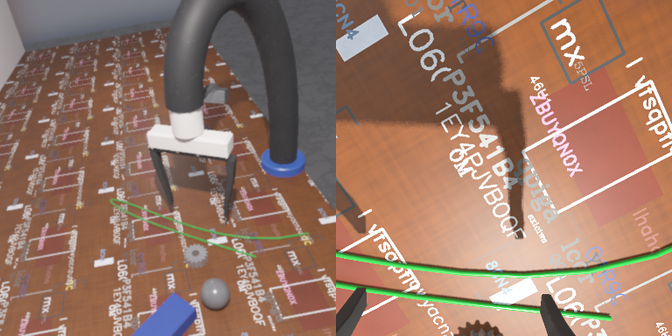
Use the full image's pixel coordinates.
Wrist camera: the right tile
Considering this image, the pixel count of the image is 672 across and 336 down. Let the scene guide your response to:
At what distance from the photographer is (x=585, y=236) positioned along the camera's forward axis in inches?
8.56

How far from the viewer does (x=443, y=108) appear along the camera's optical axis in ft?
0.621

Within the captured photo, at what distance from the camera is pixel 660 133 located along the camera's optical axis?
20.8 centimetres

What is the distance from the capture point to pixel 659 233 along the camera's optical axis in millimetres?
223

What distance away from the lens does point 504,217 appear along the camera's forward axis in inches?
8.21

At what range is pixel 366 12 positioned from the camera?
0.568 feet

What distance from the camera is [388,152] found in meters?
0.191

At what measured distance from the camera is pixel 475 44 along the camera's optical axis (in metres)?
0.184

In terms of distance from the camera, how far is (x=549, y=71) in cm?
19.2

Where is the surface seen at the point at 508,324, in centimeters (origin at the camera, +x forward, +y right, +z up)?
(22.5, 0.3, -11.7)

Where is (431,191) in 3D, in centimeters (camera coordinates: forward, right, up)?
(19.9, -5.0, -1.6)

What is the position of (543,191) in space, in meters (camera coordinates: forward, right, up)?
(0.208, 0.026, -0.016)
